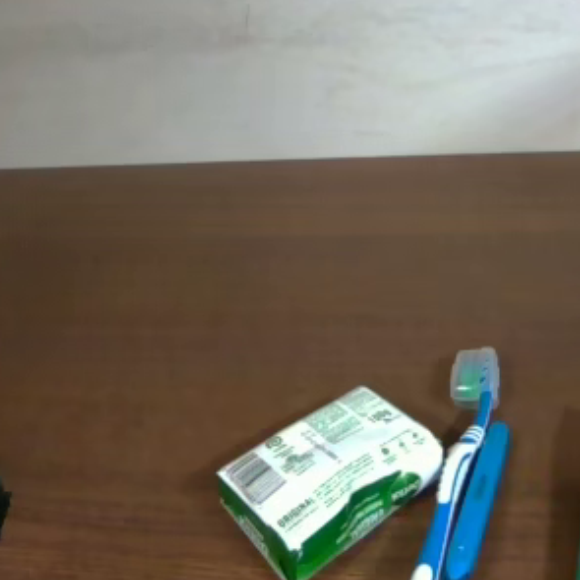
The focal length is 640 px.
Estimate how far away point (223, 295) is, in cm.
44.2
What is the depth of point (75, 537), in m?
0.283
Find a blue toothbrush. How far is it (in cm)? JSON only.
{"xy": [476, 370], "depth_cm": 33.3}
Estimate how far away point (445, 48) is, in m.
0.572
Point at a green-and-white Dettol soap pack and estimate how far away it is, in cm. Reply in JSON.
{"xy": [323, 480], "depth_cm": 25.7}
